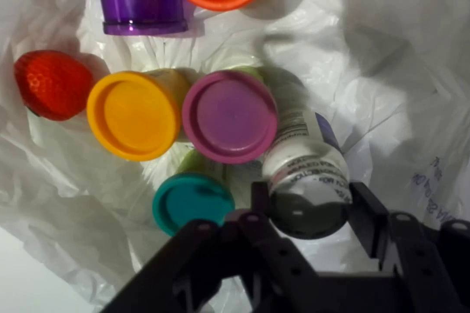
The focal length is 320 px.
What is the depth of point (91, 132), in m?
0.235
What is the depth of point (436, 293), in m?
0.078
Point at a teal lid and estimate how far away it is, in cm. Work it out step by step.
Position in the image: (192, 197)
Opposite edges: (152, 209), (230, 192)
Size in pixels = sqrt((230 - 152)^2 + (209 - 192)^2) = 80 px
Real size: about 4.9 cm
Distance from the camera = focal length * real size / size in pixels = 320 * 4.9 / 80 = 19.6 cm
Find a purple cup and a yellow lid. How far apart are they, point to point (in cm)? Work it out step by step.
Purple cup: pixel (136, 18), depth: about 16.2 cm
Yellow lid: pixel (134, 116), depth: about 17.5 cm
Gap in the image plane: about 4.9 cm
Depth gap = 17.5 - 16.2 = 1.3 cm
Total distance = sqrt(gap in the image plane^2 + depth gap^2) = sqrt(4.9^2 + 1.3^2) = 5.1 cm
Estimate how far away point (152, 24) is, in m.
0.164
